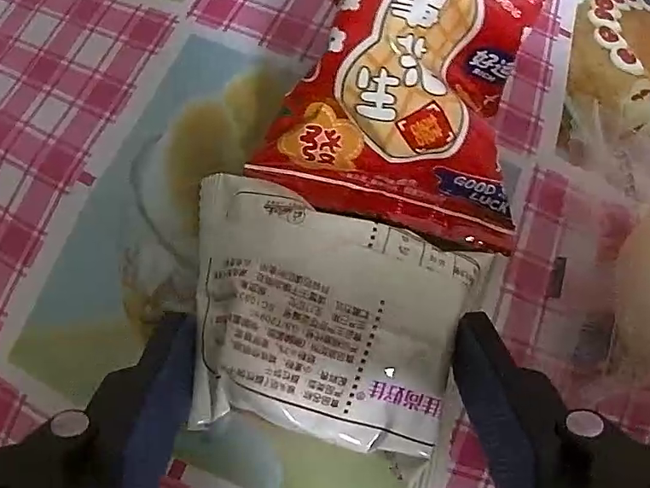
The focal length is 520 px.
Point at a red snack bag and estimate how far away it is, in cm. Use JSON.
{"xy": [387, 131], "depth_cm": 12.3}
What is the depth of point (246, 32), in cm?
16.6
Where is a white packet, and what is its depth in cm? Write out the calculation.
Position in the image: (325, 324)
Edges: (196, 299), (453, 336)
Size in the image = sqrt((453 - 196)^2 + (336 - 299)^2) = 260 px
Actual size ≈ 5.9 cm
Depth = focal length * actual size / size in the image = 520 * 5.9 / 260 = 11.8 cm
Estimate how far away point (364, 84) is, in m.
0.117
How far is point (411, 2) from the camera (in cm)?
11.4
